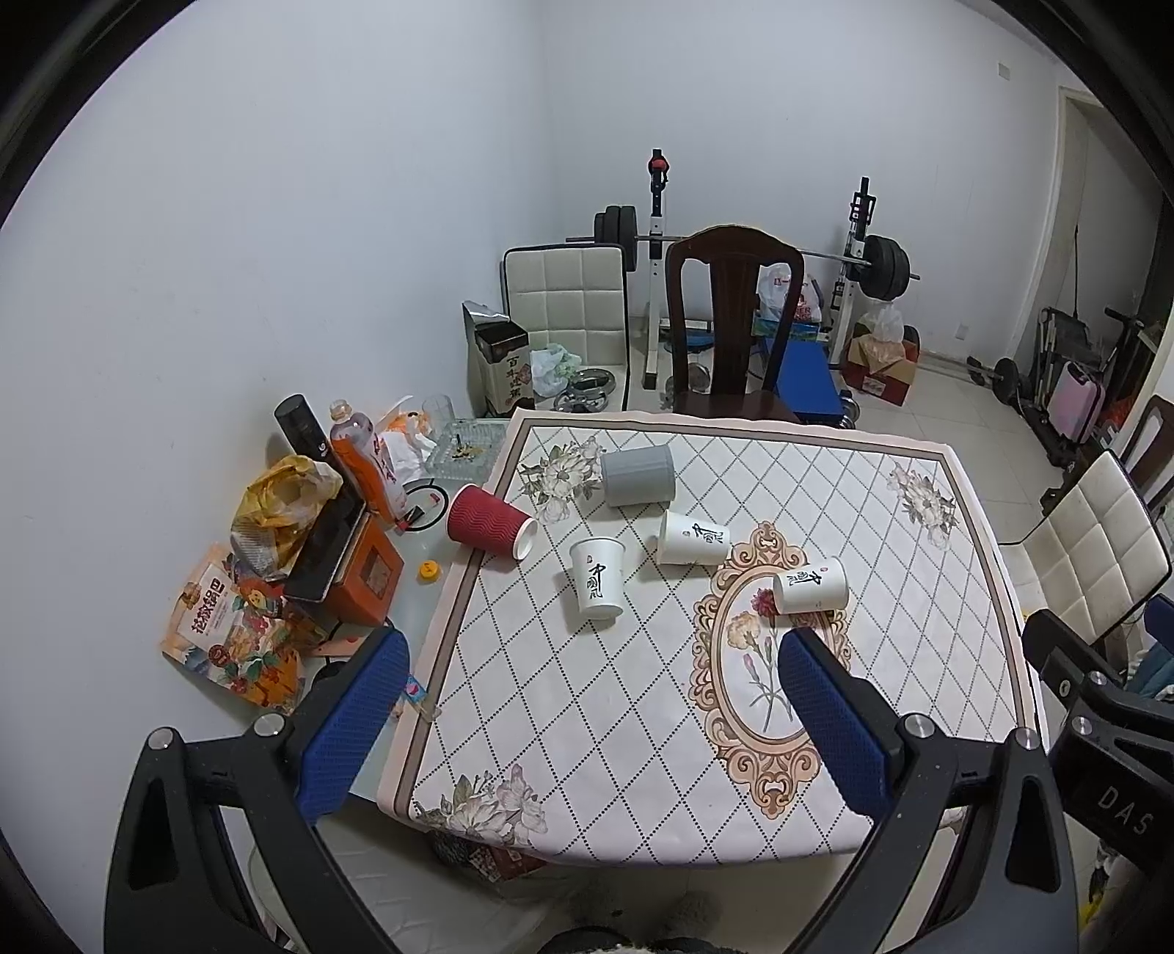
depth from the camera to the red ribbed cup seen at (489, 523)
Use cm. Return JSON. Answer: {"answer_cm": 56.7}
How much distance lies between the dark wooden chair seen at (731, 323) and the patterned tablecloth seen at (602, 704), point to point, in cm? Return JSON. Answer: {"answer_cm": 109.4}
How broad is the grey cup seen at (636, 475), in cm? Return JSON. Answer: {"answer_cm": 9.7}
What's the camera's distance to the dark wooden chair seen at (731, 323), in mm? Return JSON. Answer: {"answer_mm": 1179}
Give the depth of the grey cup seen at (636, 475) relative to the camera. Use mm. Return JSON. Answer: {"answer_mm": 602}
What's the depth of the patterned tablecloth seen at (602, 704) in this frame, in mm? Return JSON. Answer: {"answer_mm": 460}
